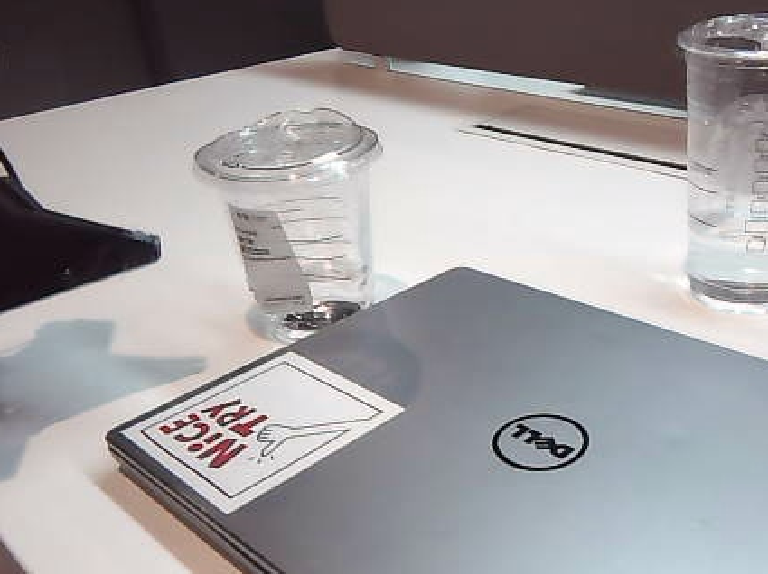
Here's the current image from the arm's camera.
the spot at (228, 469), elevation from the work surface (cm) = 2
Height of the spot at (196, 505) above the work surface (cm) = 2
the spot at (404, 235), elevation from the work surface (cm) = 0
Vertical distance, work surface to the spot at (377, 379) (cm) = 2
